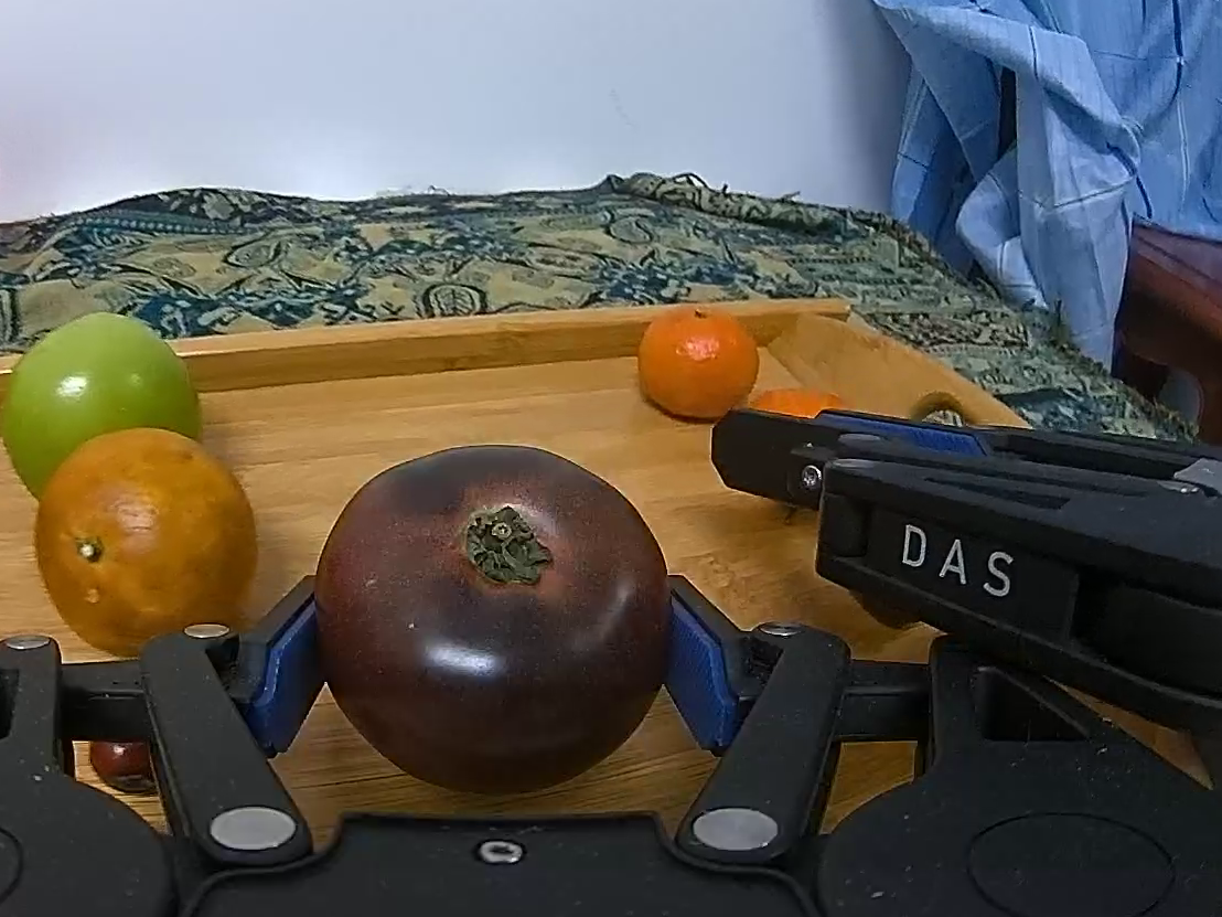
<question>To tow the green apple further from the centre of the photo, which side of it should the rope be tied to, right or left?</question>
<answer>left</answer>
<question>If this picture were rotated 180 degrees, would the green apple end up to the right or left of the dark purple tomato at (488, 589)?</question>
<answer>right</answer>
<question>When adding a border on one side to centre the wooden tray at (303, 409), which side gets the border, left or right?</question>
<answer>left</answer>
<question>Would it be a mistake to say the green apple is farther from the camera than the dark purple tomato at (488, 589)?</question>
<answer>no</answer>
